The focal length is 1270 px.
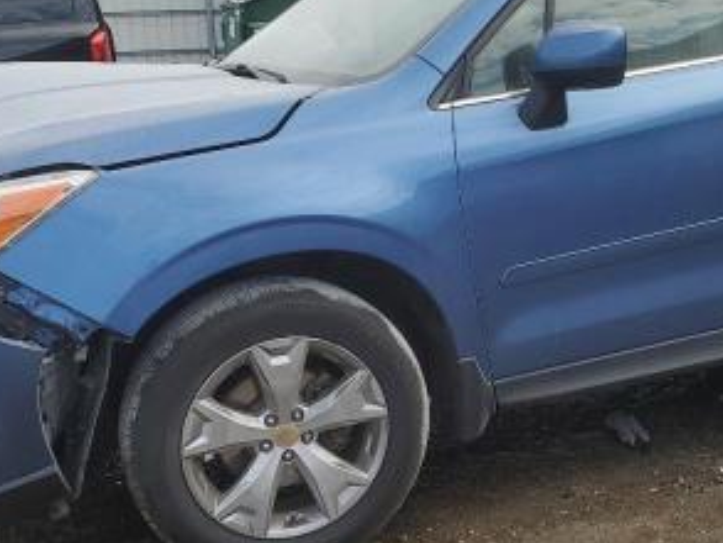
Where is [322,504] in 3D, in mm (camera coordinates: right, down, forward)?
(-96, 584, 3226)

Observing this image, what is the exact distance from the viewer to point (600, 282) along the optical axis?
3.45 meters

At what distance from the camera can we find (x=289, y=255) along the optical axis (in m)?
3.13

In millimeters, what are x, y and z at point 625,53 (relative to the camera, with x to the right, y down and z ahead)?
(685, -568, 3243)

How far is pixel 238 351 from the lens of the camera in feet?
10.1

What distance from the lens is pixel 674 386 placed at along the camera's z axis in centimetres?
454

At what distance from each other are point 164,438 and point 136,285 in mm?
367

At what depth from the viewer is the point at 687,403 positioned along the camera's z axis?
4358 millimetres

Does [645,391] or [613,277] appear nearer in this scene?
[613,277]

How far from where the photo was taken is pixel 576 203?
132 inches

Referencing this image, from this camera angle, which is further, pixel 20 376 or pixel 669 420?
pixel 669 420

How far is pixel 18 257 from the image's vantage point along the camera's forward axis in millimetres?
2975

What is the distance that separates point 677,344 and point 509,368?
0.55 m

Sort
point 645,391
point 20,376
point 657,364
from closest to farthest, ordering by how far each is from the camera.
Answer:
point 20,376 → point 657,364 → point 645,391

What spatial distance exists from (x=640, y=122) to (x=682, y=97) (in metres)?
0.17

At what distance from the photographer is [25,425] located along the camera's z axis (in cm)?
301

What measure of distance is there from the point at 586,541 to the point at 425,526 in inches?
17.7

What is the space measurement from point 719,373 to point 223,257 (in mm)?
2340

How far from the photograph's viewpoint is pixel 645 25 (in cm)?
355

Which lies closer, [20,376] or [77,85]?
[20,376]

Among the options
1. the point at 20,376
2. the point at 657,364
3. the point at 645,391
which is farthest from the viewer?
the point at 645,391

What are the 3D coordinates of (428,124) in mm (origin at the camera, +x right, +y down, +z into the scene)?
(172, -378, 3264)

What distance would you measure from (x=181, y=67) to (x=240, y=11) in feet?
50.2
